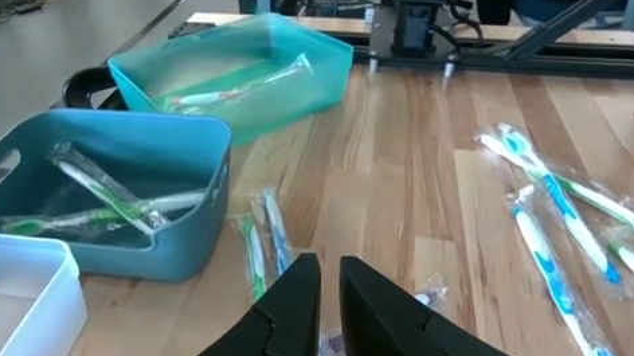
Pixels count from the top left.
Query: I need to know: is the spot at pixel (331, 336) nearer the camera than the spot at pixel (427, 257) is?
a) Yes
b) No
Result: a)
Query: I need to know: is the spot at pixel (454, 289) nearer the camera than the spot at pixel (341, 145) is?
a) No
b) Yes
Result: b)
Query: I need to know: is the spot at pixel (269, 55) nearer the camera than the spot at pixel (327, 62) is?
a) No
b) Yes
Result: a)
